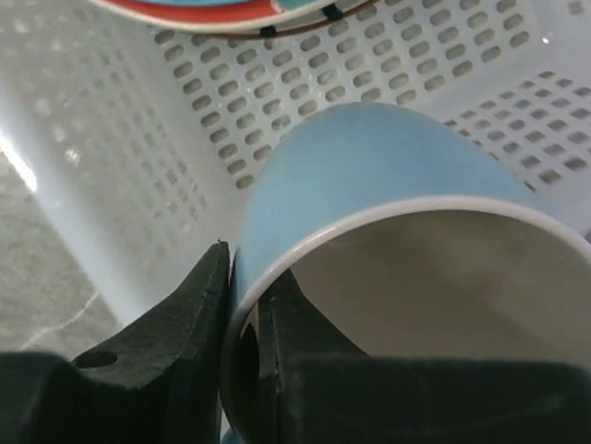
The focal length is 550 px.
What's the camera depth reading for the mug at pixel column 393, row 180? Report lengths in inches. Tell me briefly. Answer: About 4.2 in.
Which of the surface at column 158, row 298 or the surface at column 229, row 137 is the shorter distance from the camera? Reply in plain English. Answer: The surface at column 158, row 298, by the look of it.
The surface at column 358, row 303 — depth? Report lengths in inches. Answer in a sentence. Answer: I'd estimate 7.2 in.
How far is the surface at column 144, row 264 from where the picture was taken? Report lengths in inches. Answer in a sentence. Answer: It's about 8.2 in away.
